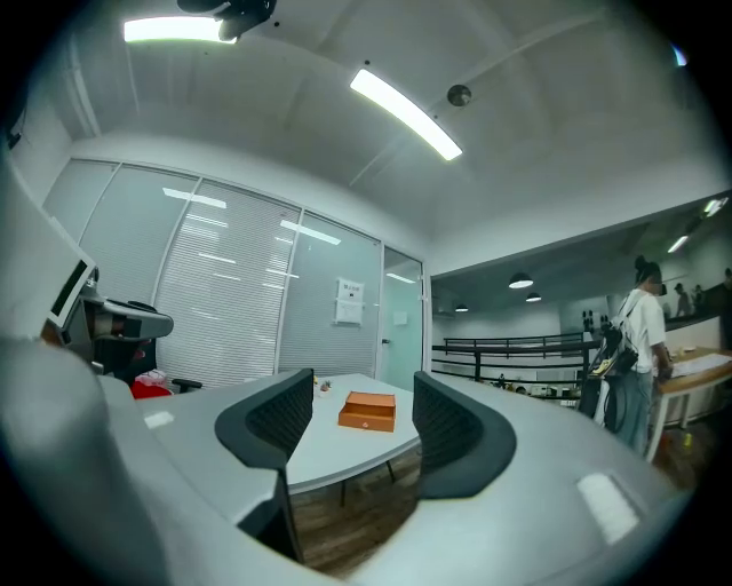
Pixel (424, 277) and the box located at (368, 412): distance in metres? Number only.
2.26
Tell me the distance from the camera to pixel (424, 277). In metres, please. Number only.
2.63
Please tell me the depth of the box located at (368, 412) as seen from the camera. In metres, please. Number only.
0.72
Depth to pixel (320, 254), please. In metres, please. Number only.
1.71
Would you say pixel (280, 335) lies more than 2 meters from where the camera is?
No.
From this vantage point, how far off is pixel (517, 231) in metres? Number only.
1.68
Judging from the image, how far is pixel (517, 231) from pixel (319, 294) in metres? Number only.
2.45
Pixel (319, 294) nearer to the lens than pixel (365, 237)?
Yes.
